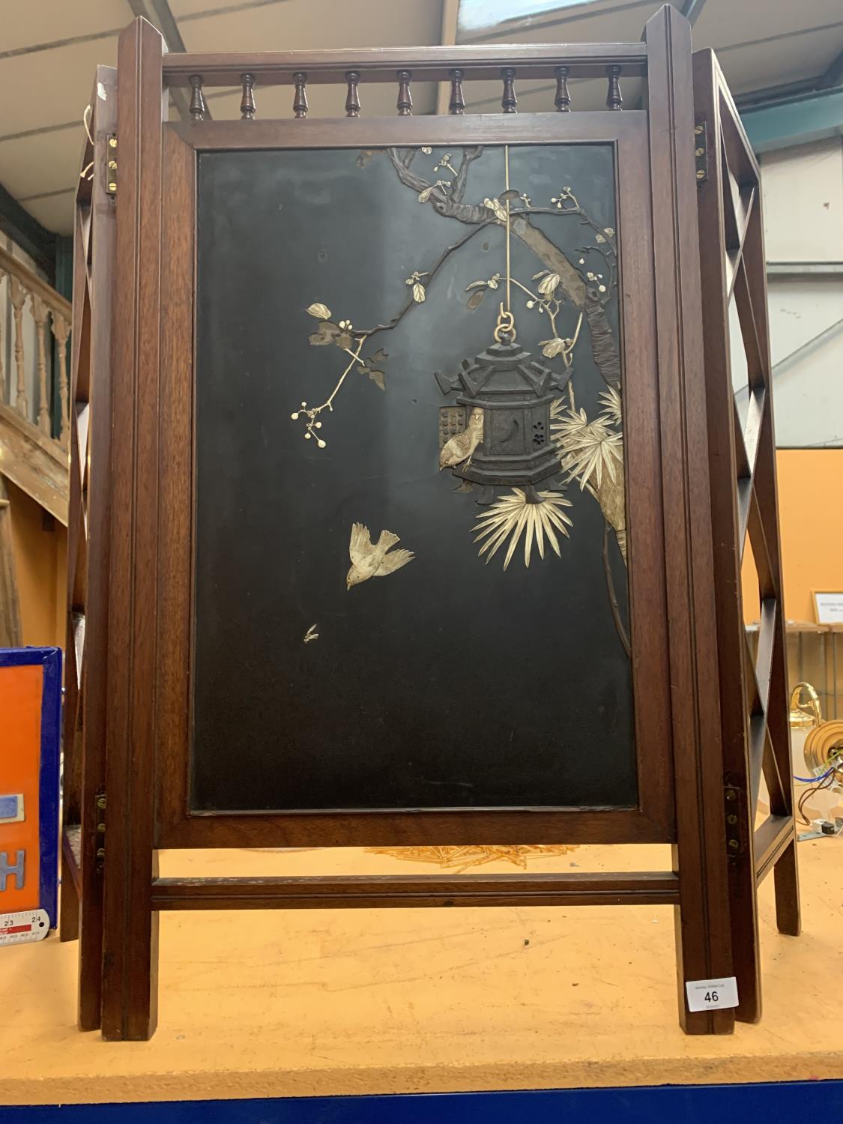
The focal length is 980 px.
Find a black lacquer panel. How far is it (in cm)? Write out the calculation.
Pixel: (294, 499)
Opposite edges: (402, 153), (411, 805)
Size in pixels = √((411 − 402)² + (805 − 153)²) = 652 px
Real size ≈ 52.9 cm
Depth = focal length × real size ÷ size in pixels = 980 × 52.9 ÷ 652 = 79.5 cm
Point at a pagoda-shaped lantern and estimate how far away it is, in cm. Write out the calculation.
Pixel: (508, 415)
Opposite edges: (501, 334), (516, 485)
Size in pixels = √((516 − 501)² + (485 − 334)²) = 152 px
Real size ≈ 12.4 cm
Depth = focal length × real size ÷ size in pixels = 980 × 12.4 ÷ 152 = 79.9 cm
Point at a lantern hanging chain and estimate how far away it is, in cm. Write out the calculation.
Pixel: (506, 312)
Opposite edges: (506, 144), (508, 342)
Size in pixels = √((508 − 506)² + (342 − 144)²) = 198 px
Real size ≈ 16.2 cm
Depth = focal length × real size ÷ size in pixels = 980 × 16.2 ÷ 198 = 80.2 cm
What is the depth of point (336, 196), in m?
0.803
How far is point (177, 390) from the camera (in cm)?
79.0
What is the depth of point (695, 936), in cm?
76.4
